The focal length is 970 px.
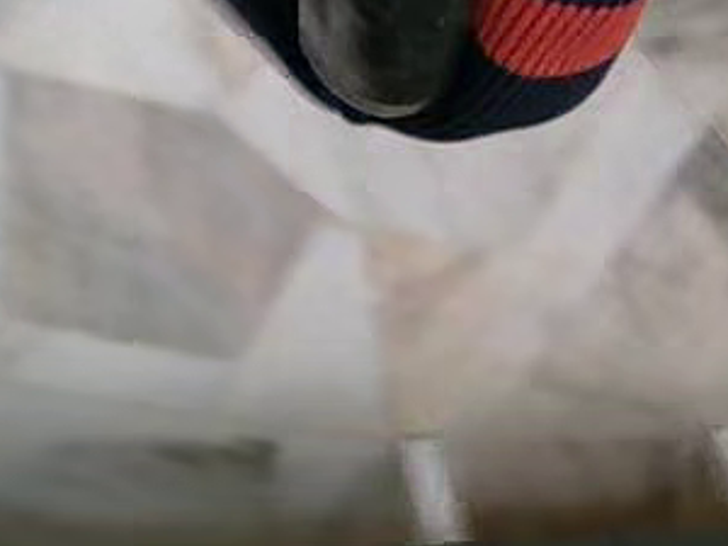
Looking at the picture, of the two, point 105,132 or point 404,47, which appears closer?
point 404,47

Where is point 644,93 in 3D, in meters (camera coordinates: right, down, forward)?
(0.264, -0.170, 0.884)

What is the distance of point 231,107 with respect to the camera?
83.4cm

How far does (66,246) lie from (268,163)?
19.4 centimetres

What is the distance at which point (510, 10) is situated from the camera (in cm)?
7.2

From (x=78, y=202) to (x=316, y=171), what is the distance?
20.9 cm

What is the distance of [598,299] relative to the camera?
1.04 meters

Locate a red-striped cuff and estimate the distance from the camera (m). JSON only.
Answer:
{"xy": [552, 18], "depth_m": 0.073}

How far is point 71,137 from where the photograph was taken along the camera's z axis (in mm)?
832

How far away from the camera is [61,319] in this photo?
0.93 metres

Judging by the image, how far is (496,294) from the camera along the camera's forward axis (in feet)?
3.30

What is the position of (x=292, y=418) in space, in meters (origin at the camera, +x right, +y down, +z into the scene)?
(-0.075, 0.152, 1.059)

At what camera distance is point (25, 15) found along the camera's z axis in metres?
0.76

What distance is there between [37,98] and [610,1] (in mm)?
800

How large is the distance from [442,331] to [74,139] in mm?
418

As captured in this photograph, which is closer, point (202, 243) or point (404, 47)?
point (404, 47)

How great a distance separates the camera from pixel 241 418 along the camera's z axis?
3.428 ft
